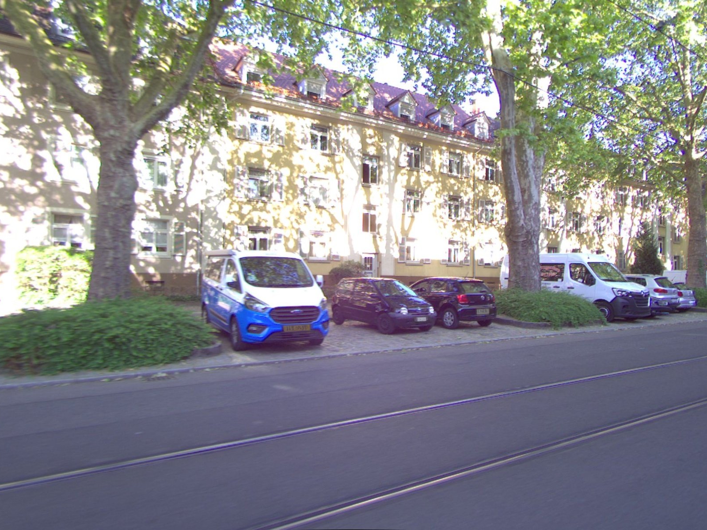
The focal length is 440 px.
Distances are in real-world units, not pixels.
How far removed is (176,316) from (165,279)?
1328cm

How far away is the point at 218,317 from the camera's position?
10090mm

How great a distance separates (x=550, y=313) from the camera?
13330 millimetres

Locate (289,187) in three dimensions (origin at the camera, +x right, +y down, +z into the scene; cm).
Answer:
(-349, -400, 2360)

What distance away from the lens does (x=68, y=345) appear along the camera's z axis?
7.07m

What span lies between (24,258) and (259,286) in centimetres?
1135

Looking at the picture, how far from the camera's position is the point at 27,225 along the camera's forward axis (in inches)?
690

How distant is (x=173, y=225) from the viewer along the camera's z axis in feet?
66.7

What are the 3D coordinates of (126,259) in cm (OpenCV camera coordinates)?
(-472, -11, 903)

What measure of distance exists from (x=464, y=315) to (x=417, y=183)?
55.2 feet

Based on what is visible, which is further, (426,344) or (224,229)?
(224,229)

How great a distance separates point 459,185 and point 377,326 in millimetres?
20701

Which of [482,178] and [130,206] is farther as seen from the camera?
[482,178]

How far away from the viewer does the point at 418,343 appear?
990 centimetres

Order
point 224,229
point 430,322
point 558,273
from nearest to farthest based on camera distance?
1. point 430,322
2. point 558,273
3. point 224,229

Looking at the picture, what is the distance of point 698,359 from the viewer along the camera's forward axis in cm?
786

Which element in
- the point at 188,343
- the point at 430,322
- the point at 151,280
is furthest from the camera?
the point at 151,280

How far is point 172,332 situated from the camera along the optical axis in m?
7.92

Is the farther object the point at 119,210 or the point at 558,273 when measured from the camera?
the point at 558,273

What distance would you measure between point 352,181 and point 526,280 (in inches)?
517

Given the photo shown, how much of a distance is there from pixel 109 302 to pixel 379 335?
586 cm

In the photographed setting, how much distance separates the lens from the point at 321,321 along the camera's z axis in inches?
352

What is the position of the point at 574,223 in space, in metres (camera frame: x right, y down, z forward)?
(18.84, -3.38, 37.03)
